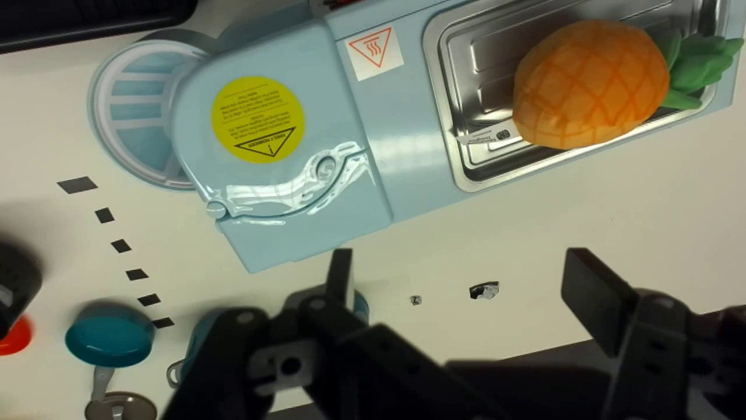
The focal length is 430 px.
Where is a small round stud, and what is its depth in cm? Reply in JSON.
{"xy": [216, 210], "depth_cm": 34.1}
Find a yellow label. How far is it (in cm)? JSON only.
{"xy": [258, 119], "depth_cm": 30.7}
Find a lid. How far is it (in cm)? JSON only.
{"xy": [320, 105], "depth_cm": 30.8}
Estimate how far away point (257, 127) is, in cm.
31.0
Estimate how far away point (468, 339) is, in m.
0.788
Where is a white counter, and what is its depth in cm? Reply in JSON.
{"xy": [513, 233], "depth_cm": 66.3}
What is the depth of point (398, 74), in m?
0.310
